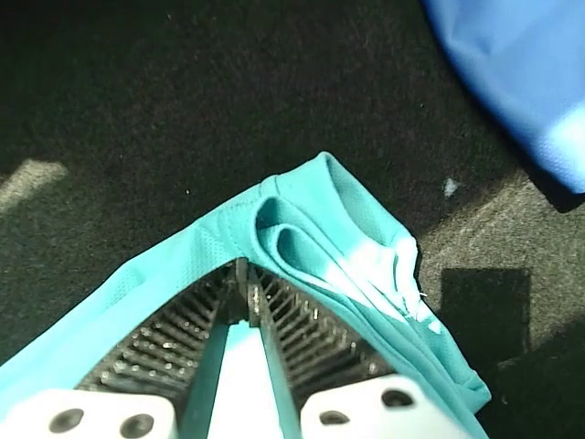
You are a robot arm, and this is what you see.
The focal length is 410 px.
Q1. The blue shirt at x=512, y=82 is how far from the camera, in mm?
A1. 153 mm

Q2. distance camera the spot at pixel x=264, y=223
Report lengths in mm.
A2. 142 mm

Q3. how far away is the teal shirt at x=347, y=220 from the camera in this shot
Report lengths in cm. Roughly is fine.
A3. 14 cm

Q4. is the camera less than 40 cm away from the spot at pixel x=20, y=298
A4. yes

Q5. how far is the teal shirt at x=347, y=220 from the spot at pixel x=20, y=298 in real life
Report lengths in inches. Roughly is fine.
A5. 5 in

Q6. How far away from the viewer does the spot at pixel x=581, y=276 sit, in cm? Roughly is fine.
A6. 16 cm

